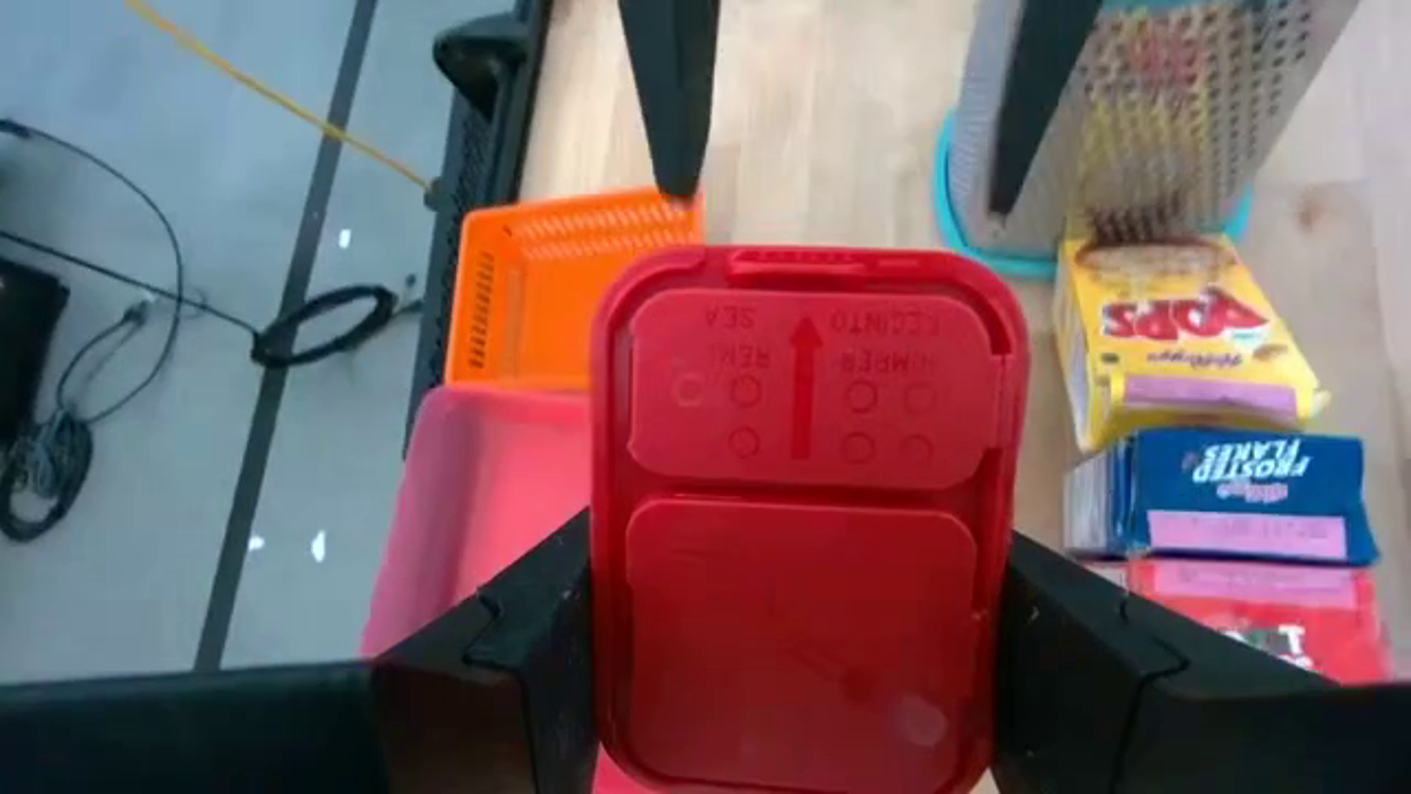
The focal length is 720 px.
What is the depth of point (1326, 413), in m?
0.336
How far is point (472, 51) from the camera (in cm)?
50.5
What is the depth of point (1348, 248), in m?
0.350
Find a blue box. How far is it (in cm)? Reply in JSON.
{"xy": [1237, 495], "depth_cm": 23.6}
